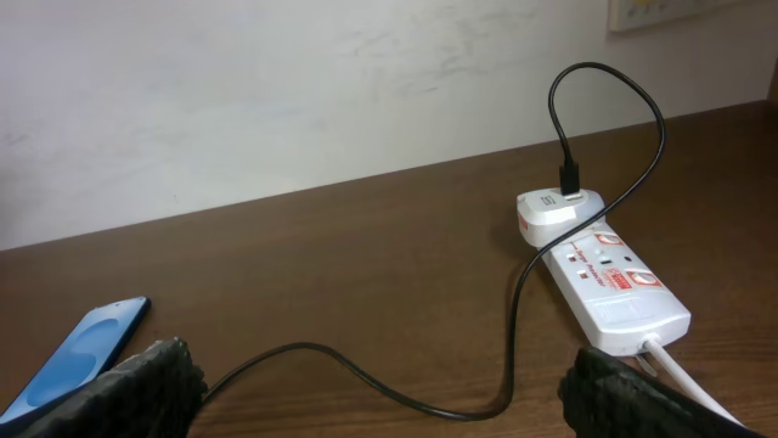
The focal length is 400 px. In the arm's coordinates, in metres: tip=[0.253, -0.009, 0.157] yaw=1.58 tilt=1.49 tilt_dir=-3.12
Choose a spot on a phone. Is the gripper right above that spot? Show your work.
Phone: at (85, 357)
Spot straight below the gripper: below the picture
Offset right in the picture: about -0.327 m
Offset up in the picture: about 0.194 m
Picture right, in the arm's axes = (cos(yaw), sin(yaw)) = (cos(1.58), sin(1.58)) = (-0.009, 1.000)
Picture up, in the arm's axes = (-sin(yaw), cos(yaw)) = (-1.000, -0.009)
Move = offset right * picture right + offset up * picture up = -0.327 * (-0.009, 1.000) + 0.194 * (-1.000, -0.009) = (-0.191, -0.329) m
New position = tip + move = (0.253, -0.009) + (-0.191, -0.329) = (0.062, -0.338) m
Length of the move = sqrt((-0.191)^2 + (-0.329)^2) = 0.380 m
Lined up (within 0.02 m)? 0.380 >= 0.02, so no
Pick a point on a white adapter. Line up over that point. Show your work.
White adapter: at (630, 312)
Spot straight below the gripper: below the picture
Offset right in the picture: about 0.142 m
Offset up in the picture: about 0.140 m
Picture right, in the arm's axes = (cos(yaw), sin(yaw)) = (cos(1.58), sin(1.58)) = (-0.009, 1.000)
Picture up, in the arm's axes = (-sin(yaw), cos(yaw)) = (-1.000, -0.009)
Move = offset right * picture right + offset up * picture up = 0.142 * (-0.009, 1.000) + 0.140 * (-1.000, -0.009) = (-0.141, 0.141) m
New position = tip + move = (0.253, -0.009) + (-0.141, 0.141) = (0.112, 0.132) m
Length of the move = sqrt((-0.141)^2 + 0.141^2) = 0.199 m
Already lined up (within 0.02 m)? 0.199 >= 0.02, so no
